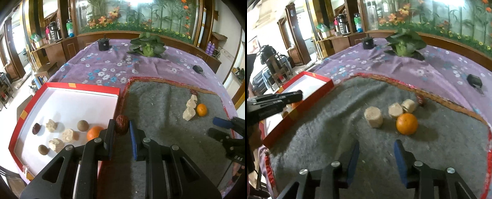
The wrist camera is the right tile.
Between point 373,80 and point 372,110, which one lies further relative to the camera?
point 373,80

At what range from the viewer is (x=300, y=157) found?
0.154 meters

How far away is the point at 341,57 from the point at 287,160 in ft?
1.604

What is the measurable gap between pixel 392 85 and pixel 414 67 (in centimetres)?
12.9

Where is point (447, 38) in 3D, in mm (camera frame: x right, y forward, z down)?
(801, 840, -692)

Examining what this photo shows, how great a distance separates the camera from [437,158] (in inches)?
4.87

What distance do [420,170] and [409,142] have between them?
0.101 meters

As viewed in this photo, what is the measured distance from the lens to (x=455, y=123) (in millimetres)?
157

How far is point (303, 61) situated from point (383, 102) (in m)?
3.990

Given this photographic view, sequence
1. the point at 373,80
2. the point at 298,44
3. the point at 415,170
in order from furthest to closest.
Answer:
the point at 298,44 → the point at 373,80 → the point at 415,170

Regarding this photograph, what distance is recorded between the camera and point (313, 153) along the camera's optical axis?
0.159m

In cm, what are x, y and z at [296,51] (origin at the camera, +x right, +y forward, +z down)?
(-256.8, 302.8, -178.0)

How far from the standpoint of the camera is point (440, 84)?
244mm

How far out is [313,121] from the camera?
21.4cm

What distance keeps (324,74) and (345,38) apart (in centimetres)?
130.2

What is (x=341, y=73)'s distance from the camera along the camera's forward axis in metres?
0.373

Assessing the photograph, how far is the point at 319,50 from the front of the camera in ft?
6.430

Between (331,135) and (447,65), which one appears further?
(447,65)

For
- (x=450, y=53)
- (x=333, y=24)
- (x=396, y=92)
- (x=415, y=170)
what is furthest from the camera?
(x=333, y=24)

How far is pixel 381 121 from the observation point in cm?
18.2

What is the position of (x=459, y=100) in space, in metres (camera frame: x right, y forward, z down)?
(0.207, 0.195, -0.006)

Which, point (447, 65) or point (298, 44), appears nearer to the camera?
point (447, 65)

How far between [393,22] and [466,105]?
1360 mm
